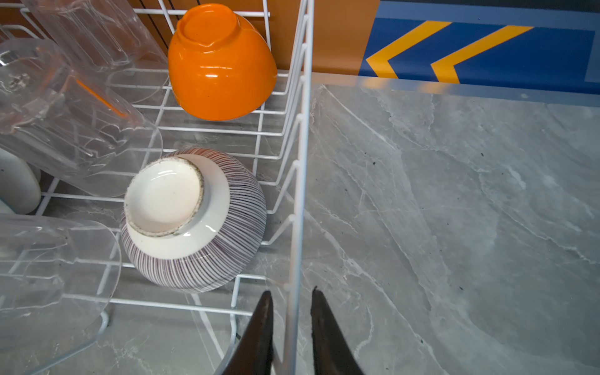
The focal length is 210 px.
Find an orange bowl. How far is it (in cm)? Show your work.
Location: (222, 63)
Opposite edges: (169, 73), (269, 49)
Apparent span = √((269 - 169)² + (73 - 49)²) = 103 px
Physical span ≈ 9.8 cm
Depth = focal length × physical span / apparent span = 210 × 9.8 / 103 = 20.0 cm
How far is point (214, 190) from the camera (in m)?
0.143
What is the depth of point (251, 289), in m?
0.188
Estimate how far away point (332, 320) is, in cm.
7.4
